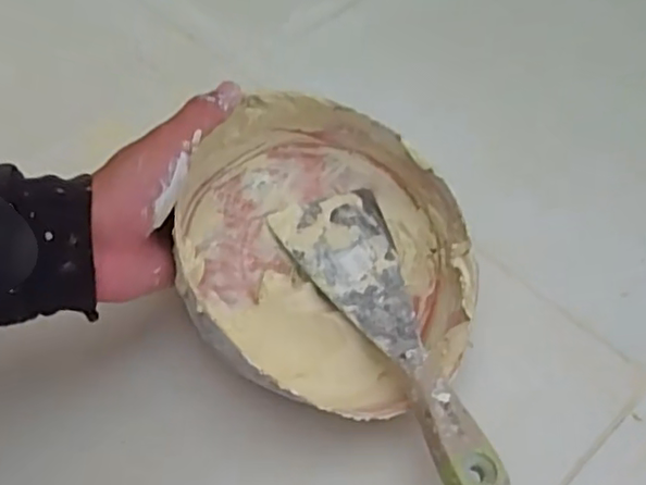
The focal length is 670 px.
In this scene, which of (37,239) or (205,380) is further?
(205,380)

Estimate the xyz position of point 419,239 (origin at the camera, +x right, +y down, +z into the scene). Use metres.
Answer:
(0.063, -0.002, 0.436)

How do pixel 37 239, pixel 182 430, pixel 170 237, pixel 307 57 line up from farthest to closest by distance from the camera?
pixel 307 57 → pixel 182 430 → pixel 170 237 → pixel 37 239

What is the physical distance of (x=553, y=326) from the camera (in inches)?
16.65

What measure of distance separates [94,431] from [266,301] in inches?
5.35

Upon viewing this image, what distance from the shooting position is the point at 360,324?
377 mm

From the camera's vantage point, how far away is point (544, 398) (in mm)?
392

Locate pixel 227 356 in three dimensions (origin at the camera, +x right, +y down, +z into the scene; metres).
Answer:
(-0.052, 0.062, 0.365)

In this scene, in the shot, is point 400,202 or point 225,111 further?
point 400,202

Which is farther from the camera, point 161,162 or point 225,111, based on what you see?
point 225,111

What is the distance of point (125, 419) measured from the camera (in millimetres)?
410

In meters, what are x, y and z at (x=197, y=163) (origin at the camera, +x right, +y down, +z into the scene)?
(-0.076, -0.047, 0.403)

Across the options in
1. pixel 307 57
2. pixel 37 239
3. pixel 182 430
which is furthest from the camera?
pixel 307 57

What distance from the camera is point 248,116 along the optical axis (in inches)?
16.08

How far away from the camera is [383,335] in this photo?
374 millimetres

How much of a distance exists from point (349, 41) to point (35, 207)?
39.7 cm

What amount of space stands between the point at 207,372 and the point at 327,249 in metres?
0.11

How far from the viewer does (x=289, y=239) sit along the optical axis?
1.325 ft

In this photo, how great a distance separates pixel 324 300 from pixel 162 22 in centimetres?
38.4

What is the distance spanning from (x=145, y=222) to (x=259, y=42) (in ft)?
1.10

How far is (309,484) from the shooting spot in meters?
0.38

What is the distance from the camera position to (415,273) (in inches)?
16.95
